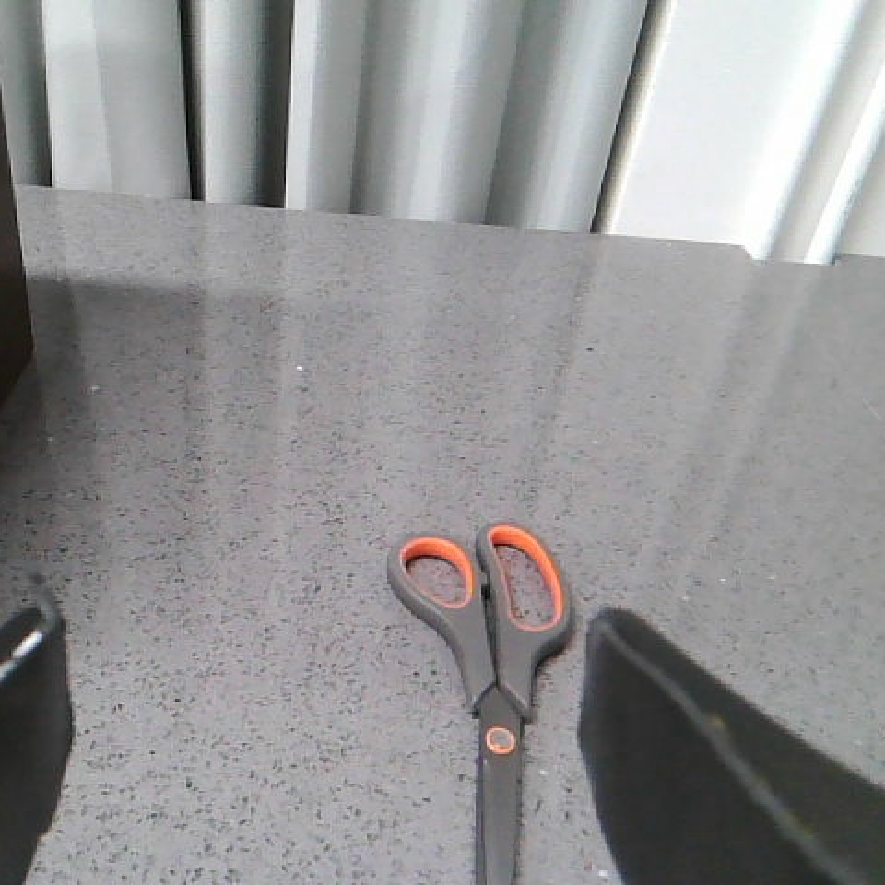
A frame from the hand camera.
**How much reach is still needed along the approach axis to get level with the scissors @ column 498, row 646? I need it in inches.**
8.2 in.

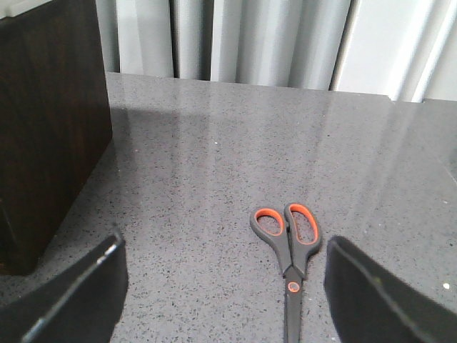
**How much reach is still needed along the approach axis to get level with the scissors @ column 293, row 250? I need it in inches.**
8.2 in.

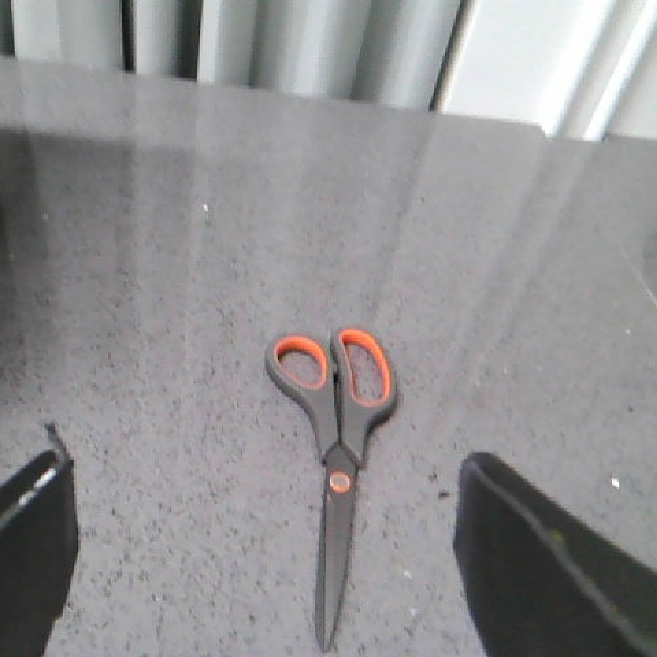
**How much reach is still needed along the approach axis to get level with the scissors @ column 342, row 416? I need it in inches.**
9.0 in.

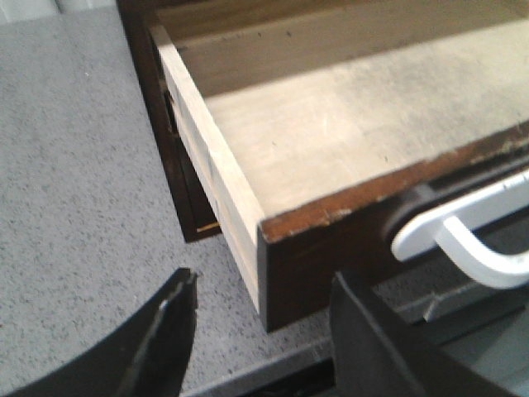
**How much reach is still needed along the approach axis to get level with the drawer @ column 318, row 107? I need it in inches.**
7.3 in.

